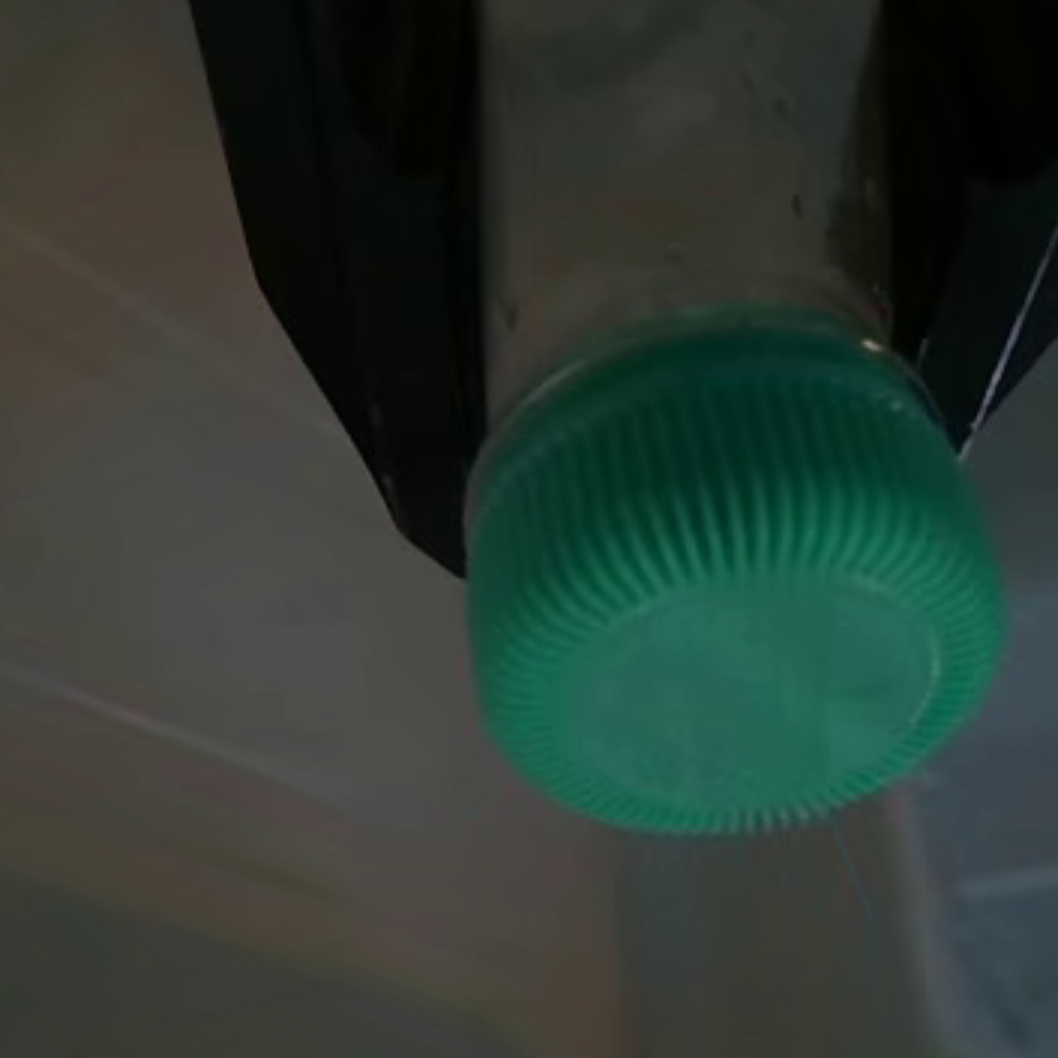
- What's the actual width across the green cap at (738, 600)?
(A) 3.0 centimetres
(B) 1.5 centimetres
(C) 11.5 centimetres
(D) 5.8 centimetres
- (A)
